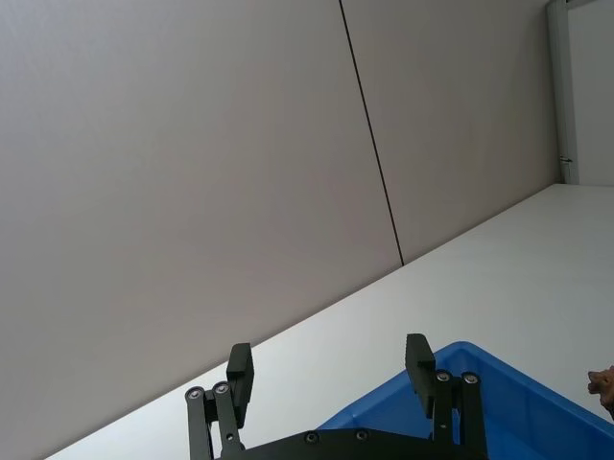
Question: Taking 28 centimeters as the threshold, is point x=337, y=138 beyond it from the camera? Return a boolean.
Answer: true

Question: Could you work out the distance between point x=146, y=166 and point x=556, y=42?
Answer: Just about 75.1 centimeters.

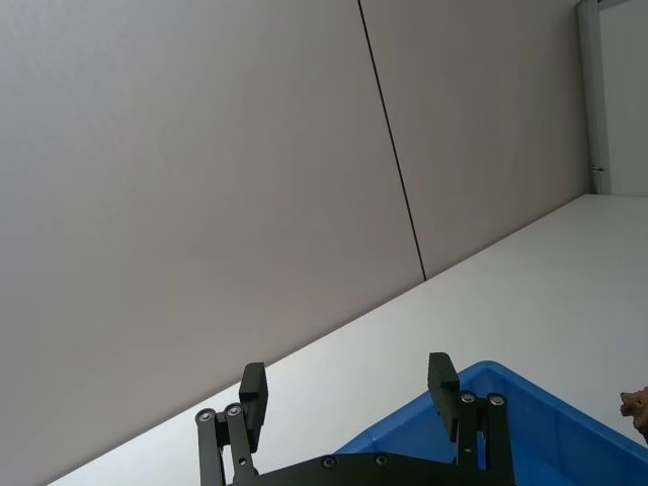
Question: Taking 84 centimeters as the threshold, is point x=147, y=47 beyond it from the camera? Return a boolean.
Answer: false

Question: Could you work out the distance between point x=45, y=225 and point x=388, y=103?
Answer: Just about 45.2 centimeters.

